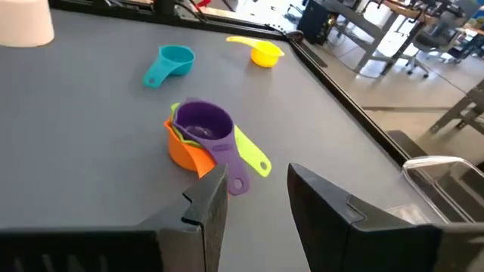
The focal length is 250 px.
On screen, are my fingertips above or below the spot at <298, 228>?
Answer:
The fingertips appear above the spot at <298, 228> in the picture.
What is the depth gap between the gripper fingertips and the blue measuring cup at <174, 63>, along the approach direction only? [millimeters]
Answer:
349 mm in the pointing direction.
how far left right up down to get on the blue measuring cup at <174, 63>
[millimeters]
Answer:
I'd say 126 mm left and 24 mm up.
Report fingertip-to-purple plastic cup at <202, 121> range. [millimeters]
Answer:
roughly 242 mm
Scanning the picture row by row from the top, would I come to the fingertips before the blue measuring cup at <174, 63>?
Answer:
No.
